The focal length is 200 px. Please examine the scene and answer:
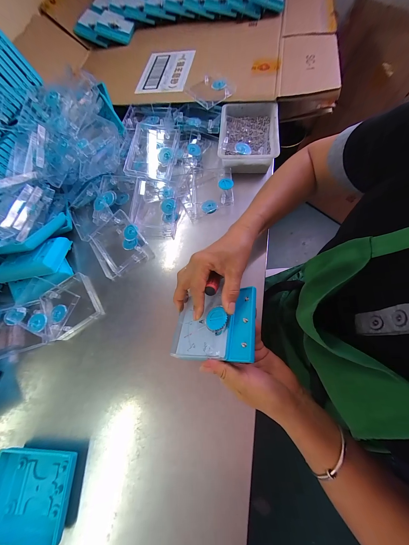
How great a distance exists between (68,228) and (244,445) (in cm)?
51.0

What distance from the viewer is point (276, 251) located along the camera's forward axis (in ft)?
3.94

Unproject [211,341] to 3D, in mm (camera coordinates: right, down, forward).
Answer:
(9, 89, 254)

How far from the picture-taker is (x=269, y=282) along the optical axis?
1.735 ft

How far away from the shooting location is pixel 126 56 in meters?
0.61

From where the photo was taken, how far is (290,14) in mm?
608

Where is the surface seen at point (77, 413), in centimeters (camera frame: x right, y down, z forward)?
(-19.8, 22.1, 30.9)

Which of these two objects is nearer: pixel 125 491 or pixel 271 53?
pixel 125 491

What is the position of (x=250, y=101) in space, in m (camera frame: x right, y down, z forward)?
(0.104, -0.390, 0.450)

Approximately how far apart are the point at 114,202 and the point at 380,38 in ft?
4.63

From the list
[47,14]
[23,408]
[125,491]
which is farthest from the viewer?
[47,14]

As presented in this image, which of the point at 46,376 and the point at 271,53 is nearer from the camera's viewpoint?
the point at 46,376

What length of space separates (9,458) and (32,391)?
0.08m

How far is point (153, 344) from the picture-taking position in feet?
1.11

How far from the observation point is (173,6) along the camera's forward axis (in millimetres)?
601

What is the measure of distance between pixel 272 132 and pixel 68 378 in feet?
2.02

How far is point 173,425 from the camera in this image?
0.29 meters

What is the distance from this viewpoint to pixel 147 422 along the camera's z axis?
0.959ft

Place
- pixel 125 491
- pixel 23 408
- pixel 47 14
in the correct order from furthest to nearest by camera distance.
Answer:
pixel 47 14 → pixel 23 408 → pixel 125 491

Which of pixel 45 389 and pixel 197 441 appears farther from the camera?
pixel 45 389

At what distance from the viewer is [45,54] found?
0.61 m

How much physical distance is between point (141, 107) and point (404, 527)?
0.79 meters

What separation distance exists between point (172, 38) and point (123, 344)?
0.91 m
